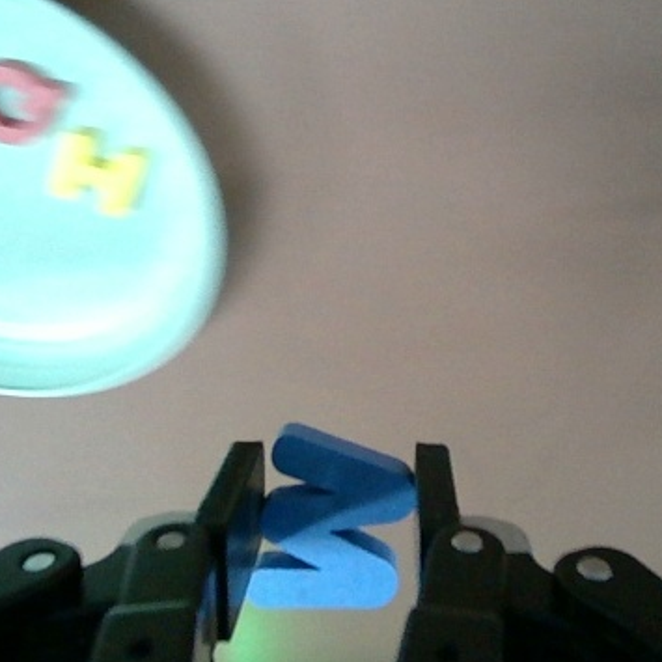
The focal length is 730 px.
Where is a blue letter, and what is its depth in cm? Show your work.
Pixel: (325, 521)
Edge pixels: (319, 608), (351, 442)
Size in pixels = √((351 − 319)² + (608 − 442)²) = 169 px
Physical size ≈ 3.5 cm
Depth = focal length × physical size ÷ size in pixels = 730 × 3.5 ÷ 169 = 15.1 cm
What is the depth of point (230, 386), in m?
0.37
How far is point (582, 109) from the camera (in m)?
0.29
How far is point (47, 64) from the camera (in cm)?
27.2
